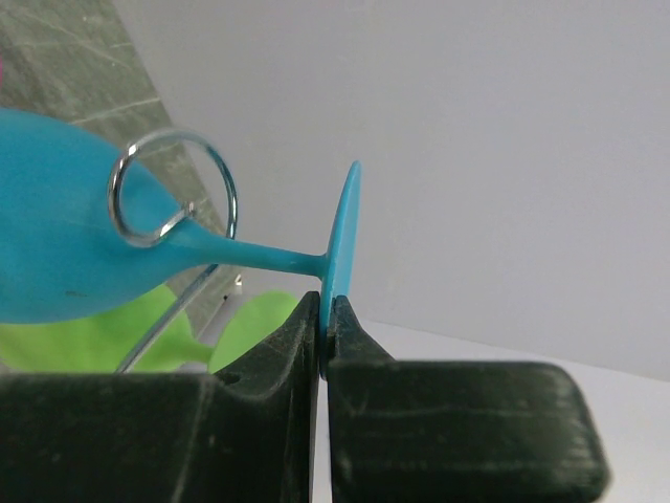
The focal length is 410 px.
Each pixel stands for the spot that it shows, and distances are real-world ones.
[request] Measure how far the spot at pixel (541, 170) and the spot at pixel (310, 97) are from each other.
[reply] approximately 0.252 metres
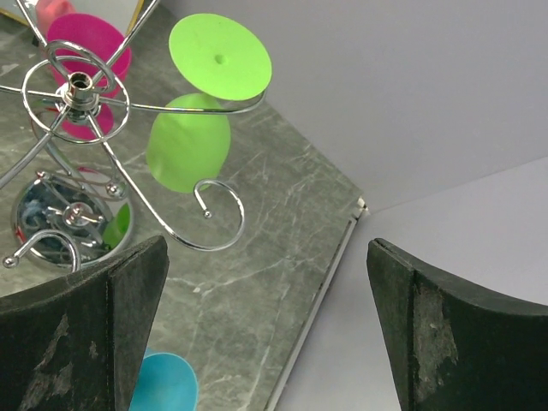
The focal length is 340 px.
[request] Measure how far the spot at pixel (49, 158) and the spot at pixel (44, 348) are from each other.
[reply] approximately 0.488 metres
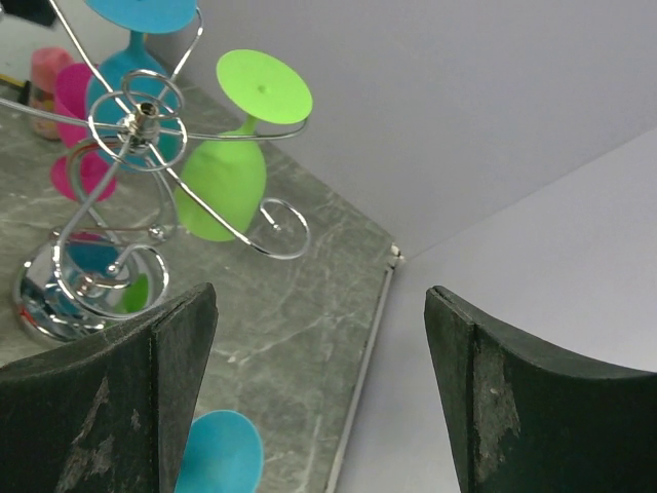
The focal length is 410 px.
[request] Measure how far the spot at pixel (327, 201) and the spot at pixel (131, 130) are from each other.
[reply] approximately 0.545 metres
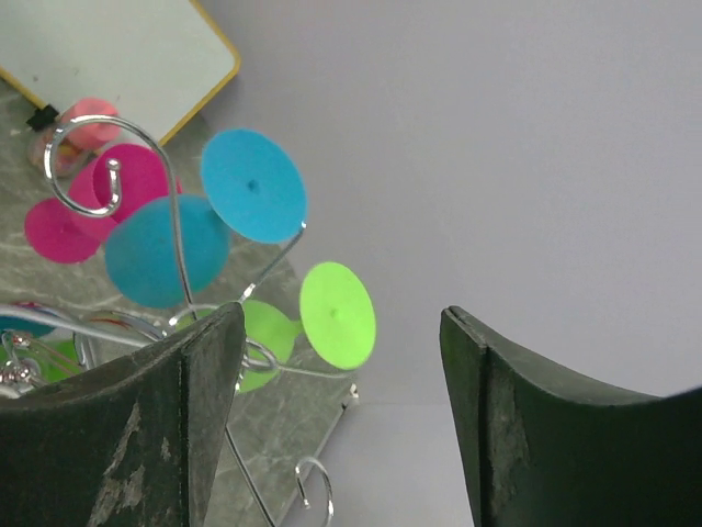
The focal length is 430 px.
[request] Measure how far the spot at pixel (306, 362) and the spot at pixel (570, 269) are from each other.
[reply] approximately 0.444 metres
